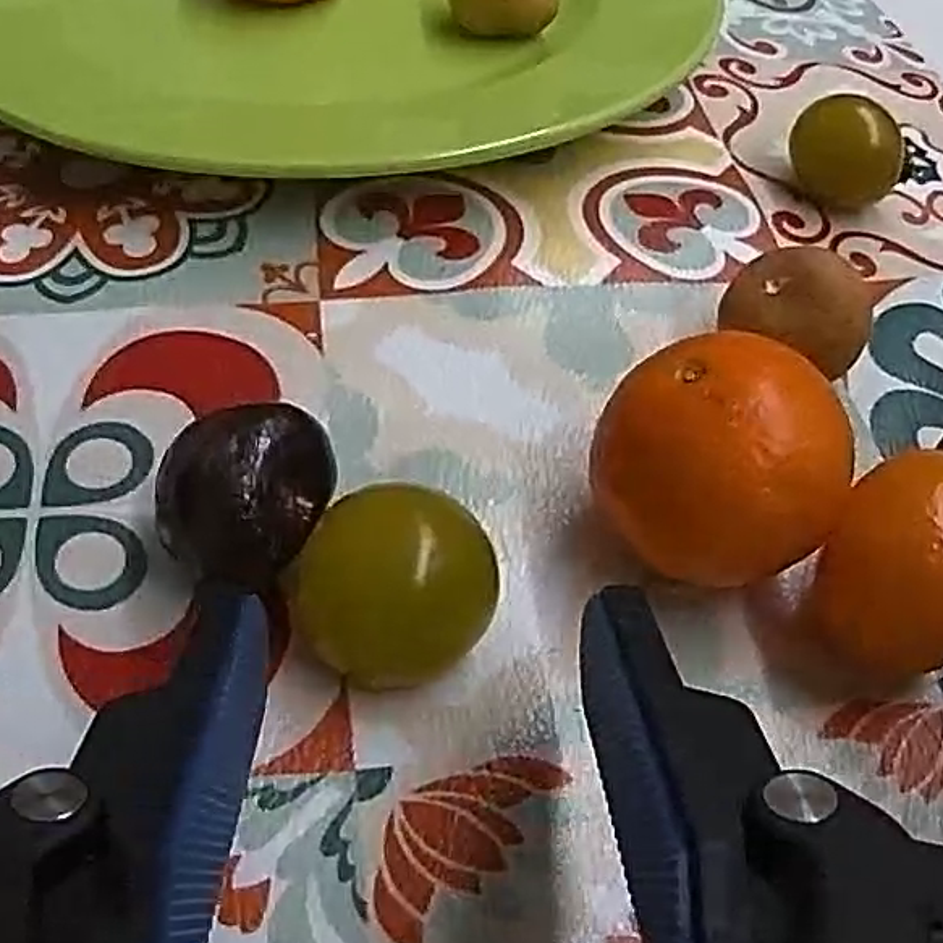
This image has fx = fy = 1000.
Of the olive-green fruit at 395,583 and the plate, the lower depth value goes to the olive-green fruit.
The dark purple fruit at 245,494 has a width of 24 mm.
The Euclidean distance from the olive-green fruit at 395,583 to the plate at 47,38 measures 177 mm.
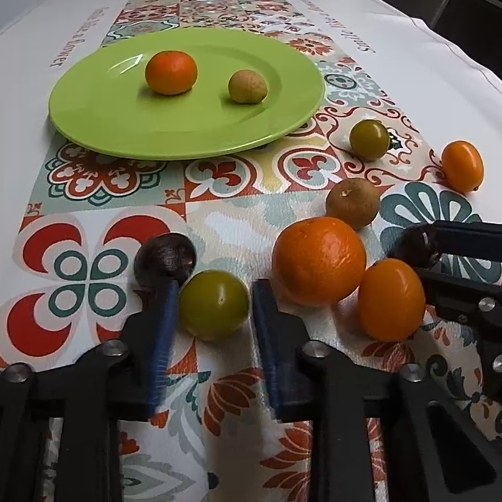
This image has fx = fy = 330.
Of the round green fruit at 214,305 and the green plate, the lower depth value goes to the round green fruit.
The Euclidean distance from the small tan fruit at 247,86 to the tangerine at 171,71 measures 58 mm.
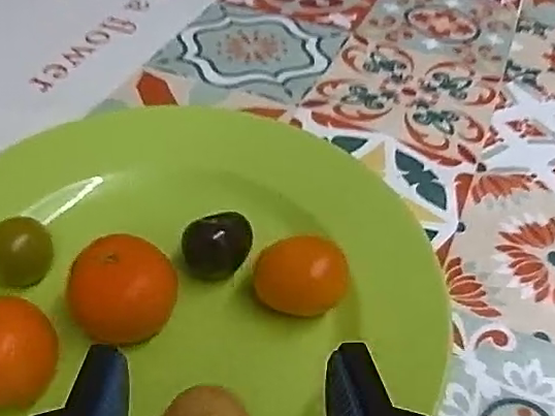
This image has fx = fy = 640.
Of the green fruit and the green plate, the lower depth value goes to the green fruit.
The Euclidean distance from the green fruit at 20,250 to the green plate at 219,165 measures 97 mm.
